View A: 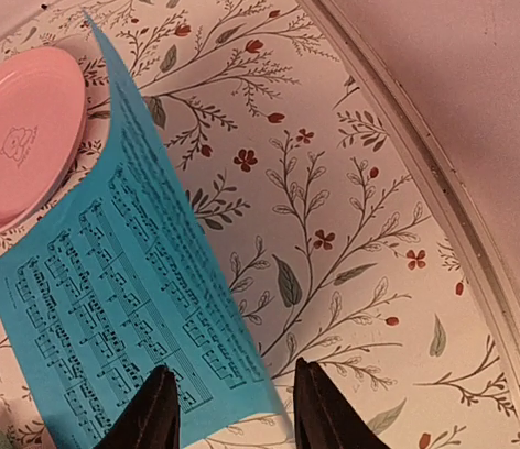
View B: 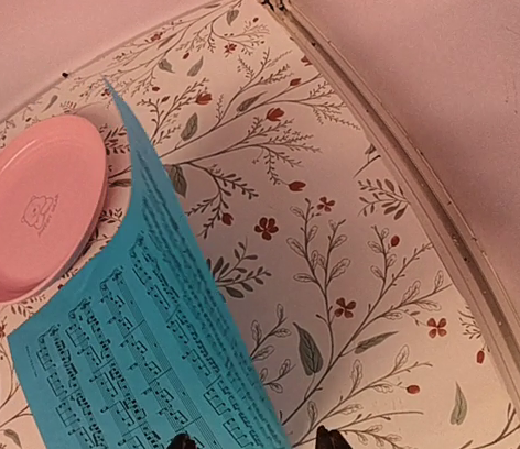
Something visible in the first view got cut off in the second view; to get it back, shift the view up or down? down
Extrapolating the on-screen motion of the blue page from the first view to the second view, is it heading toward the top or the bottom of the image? the bottom
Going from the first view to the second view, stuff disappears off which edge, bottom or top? bottom
